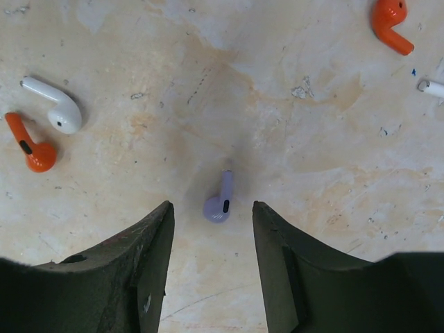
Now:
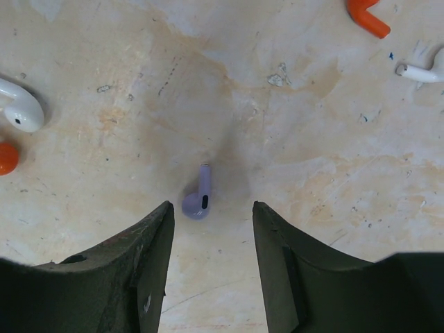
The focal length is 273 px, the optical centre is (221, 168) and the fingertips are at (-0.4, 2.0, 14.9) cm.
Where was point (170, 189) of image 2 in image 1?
[192, 192]
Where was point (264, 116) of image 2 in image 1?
[286, 126]
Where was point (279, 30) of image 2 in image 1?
[304, 46]
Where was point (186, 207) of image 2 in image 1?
[207, 210]
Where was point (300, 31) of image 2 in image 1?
[325, 47]
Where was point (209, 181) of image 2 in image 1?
[230, 186]
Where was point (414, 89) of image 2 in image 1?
[436, 105]
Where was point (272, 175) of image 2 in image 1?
[291, 183]
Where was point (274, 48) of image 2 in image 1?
[299, 62]
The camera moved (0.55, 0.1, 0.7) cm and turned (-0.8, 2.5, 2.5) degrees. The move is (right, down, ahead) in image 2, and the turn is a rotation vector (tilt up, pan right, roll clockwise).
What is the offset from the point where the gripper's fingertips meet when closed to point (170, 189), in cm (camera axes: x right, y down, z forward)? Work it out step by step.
Match in image 1: (192, 192)
Lens distortion: small
Corrected for the turn = (192, 192) rotated by (0.8, -2.5, -2.5) degrees = (181, 190)
Parallax in x = 181 − 170 = 11 px
Pixels from centre = 181 − 221 = -40 px
Depth = (focal length × move right − pixels from centre × move ahead) ÷ parallax = (273 × 0.55 − (-40) × 0.7) ÷ 11 = (150.15 − (-28)) ÷ 11 = 178.15 ÷ 11 = 16.2 cm
Right of the camera = (x − centre x) × depth ÷ focal length = (170 − 221) × 16.2 ÷ 273 = -3.0 cm
Down from the camera = (y − centre y) × depth ÷ focal length = (189 − 168) × 16.2 ÷ 273 = 1.2 cm
Offset = (right, down, depth) − fingertips = (-3.0, 1.2, 16.2) − (-0.4, 2.0, 14.9) = (-2.6, -0.8, 1.3) cm
Would closing now pinch that exact spot? maybe
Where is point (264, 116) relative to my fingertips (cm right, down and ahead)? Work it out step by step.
Match in image 1: (286, 126)
Lens distortion: small
Corrected for the turn = (286, 126) rotated by (0.8, -2.5, -2.5) degrees = (272, 120)
Parallax in x = 272 − 264 = 8 px, too small to triangulate
Depth by eye ≈ 14.7 cm
Right of the camera = (x − centre x) × depth ÷ focal length = (264 − 221) × 14.7 ÷ 273 = 2.3 cm
Down from the camera = (y − centre y) × depth ÷ focal length = (116 − 168) × 14.7 ÷ 273 = -2.8 cm
Offset = (right, down, depth) − fingertips = (2.3, -2.8, 14.7) − (-0.4, 2.0, 14.9) = (2.7, -4.8, -0.2) cm
Would closing now pinch that exact spot? no
